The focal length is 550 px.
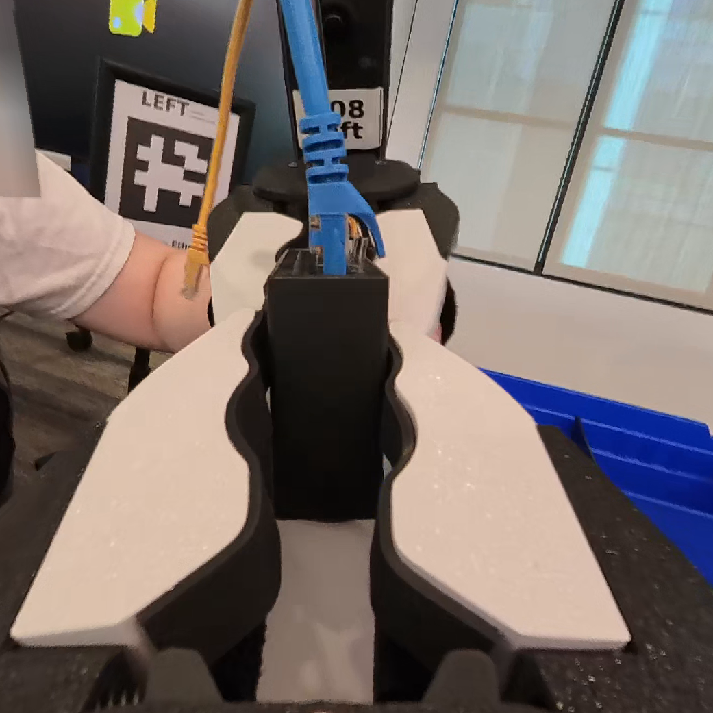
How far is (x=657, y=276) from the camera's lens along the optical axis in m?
2.717

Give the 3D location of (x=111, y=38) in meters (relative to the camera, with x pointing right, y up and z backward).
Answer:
(-0.793, 1.023, -1.757)

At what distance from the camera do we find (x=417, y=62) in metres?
2.779

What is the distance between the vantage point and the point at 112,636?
0.059 meters

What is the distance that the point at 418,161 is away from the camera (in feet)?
9.424

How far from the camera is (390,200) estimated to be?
22.8cm

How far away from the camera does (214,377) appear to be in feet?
0.333

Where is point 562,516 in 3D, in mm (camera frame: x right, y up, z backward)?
(28, -22, -78)

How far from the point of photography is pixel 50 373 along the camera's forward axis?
2299 mm

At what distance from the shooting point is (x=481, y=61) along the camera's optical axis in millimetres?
2768

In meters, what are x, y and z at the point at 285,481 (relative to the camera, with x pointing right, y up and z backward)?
(-0.016, -0.027, -0.119)

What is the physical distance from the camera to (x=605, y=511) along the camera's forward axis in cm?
7.9
